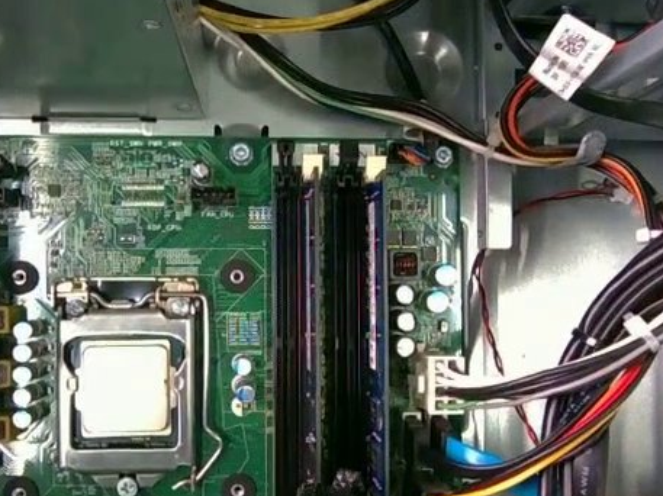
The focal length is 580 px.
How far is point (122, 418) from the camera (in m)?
0.194
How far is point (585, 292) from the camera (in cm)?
22.6
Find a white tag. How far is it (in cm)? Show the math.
Position in the image: (575, 48)
Edge pixels: (547, 40), (592, 72)
Span in the image = √((592 - 547)² + (72 - 40)²) = 55 px
Actual span ≈ 1.3 cm
Depth = focal length × actual span / span in the image = 580 × 1.3 / 55 = 13.7 cm
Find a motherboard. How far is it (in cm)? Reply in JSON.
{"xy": [108, 342], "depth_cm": 19.4}
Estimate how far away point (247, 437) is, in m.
0.202
